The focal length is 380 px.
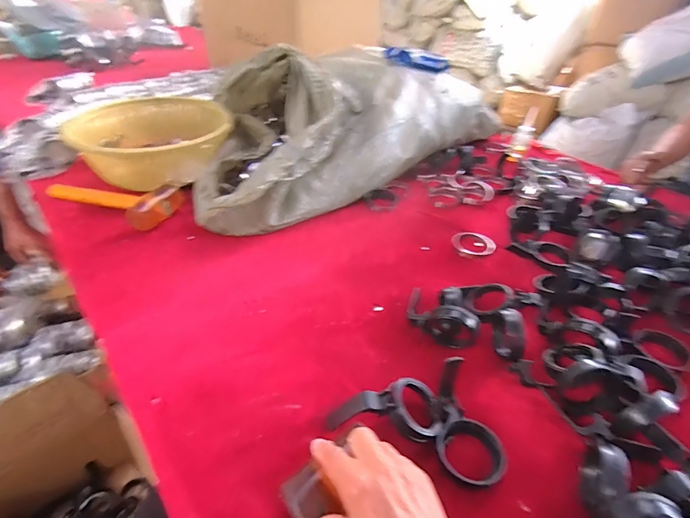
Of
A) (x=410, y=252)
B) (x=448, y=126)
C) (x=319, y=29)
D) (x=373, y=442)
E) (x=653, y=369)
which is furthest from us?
(x=319, y=29)

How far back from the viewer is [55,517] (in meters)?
0.98

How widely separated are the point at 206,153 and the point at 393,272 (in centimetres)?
61.8

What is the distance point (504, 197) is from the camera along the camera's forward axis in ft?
3.12

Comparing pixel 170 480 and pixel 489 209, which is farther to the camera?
pixel 489 209

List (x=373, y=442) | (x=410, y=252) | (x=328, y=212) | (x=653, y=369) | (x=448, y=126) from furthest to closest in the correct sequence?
(x=448, y=126)
(x=328, y=212)
(x=410, y=252)
(x=653, y=369)
(x=373, y=442)

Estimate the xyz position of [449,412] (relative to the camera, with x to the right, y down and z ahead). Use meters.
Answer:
(0.124, 0.183, 0.452)

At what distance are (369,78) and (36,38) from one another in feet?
6.01

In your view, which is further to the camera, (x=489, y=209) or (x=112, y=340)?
(x=489, y=209)

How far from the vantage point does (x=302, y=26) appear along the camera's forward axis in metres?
1.48

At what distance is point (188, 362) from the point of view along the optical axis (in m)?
0.52

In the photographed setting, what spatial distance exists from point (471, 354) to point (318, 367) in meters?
0.22

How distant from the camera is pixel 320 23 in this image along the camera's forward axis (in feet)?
5.05

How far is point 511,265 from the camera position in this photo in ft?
2.37

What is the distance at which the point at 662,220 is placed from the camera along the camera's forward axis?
81.0 centimetres

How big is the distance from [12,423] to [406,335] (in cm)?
87.1

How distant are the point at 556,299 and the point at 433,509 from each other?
1.537ft

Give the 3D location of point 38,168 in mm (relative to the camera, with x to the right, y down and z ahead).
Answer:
(-741, -219, 922)

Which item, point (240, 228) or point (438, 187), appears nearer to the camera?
point (240, 228)

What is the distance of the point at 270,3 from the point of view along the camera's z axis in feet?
4.66

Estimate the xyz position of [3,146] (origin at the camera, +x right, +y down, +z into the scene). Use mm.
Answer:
(-910, -299, 1015)

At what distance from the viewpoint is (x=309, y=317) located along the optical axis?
23.66 inches

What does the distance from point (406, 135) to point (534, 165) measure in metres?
0.36
